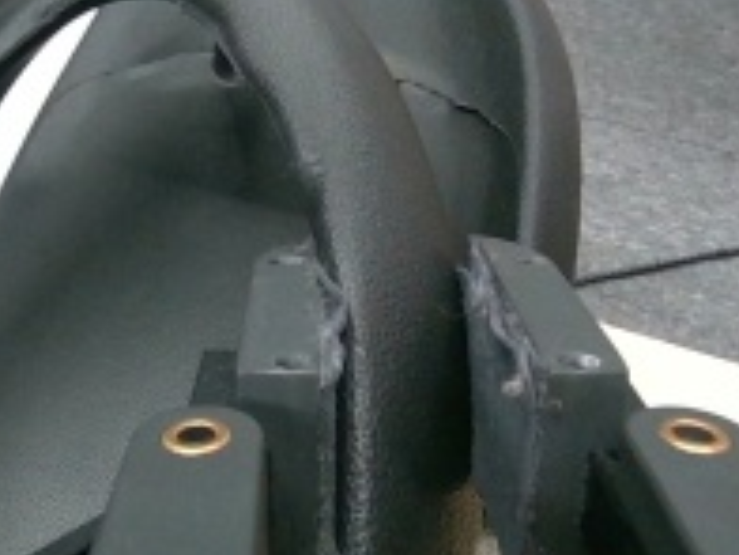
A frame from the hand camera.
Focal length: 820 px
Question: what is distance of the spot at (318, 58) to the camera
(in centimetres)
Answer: Around 11 centimetres

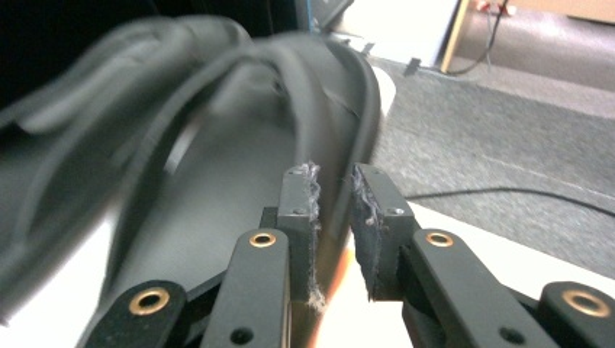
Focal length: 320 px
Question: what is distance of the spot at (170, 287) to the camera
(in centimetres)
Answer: Around 6 centimetres

